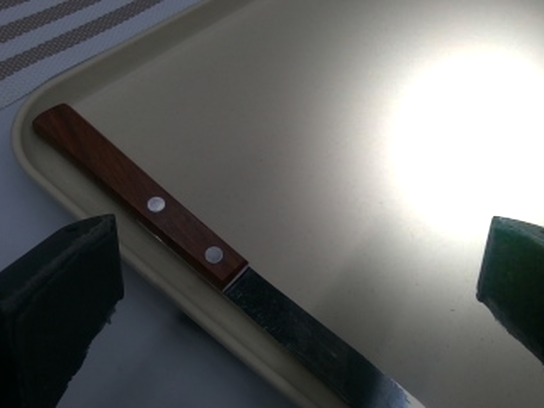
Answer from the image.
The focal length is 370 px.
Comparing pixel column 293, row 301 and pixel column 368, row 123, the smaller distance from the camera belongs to pixel column 293, row 301.
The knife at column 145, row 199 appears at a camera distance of 12.9 centimetres.
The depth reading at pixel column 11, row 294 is 5.4 centimetres.
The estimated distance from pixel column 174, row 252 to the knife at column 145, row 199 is 2.1 centimetres.
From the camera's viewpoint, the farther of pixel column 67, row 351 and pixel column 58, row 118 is pixel column 58, row 118.
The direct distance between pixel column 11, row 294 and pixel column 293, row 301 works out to 8.5 centimetres.
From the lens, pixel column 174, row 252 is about 12.7 centimetres away.
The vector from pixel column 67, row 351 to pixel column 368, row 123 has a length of 15.9 centimetres.
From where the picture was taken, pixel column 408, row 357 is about 12.6 centimetres away.
